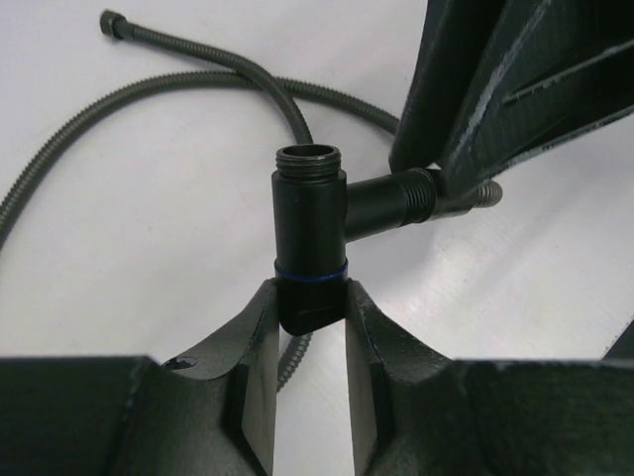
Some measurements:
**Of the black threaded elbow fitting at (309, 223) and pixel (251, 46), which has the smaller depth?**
the black threaded elbow fitting at (309, 223)

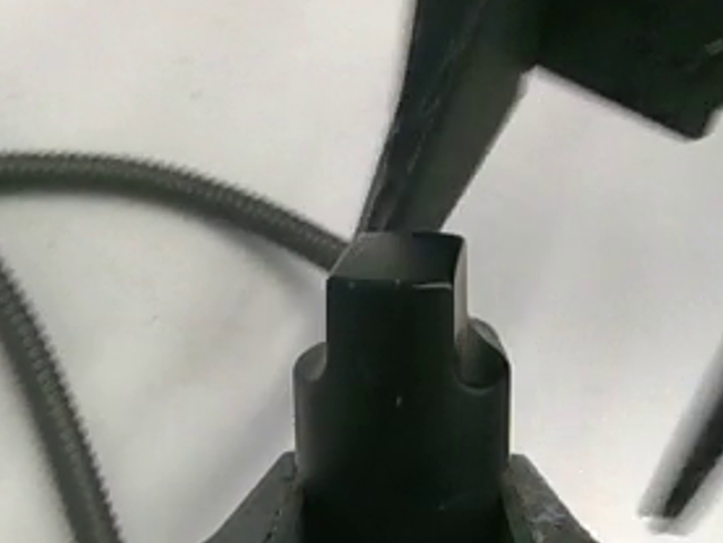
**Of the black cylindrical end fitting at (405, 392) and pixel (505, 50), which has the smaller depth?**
the black cylindrical end fitting at (405, 392)

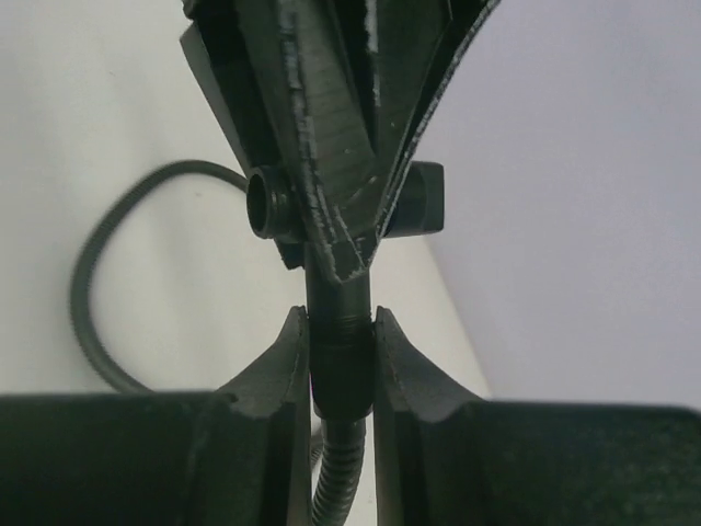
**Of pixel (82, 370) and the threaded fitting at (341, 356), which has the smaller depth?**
the threaded fitting at (341, 356)

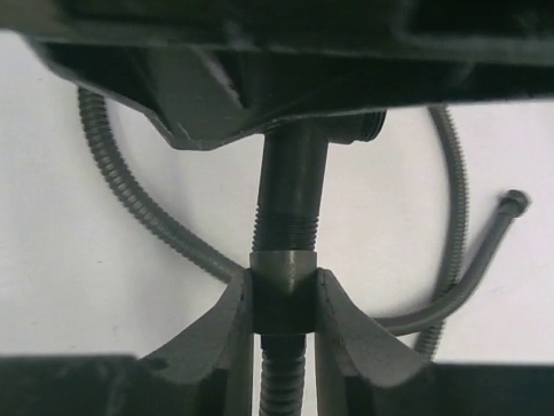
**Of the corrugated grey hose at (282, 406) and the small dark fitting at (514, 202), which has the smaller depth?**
the corrugated grey hose

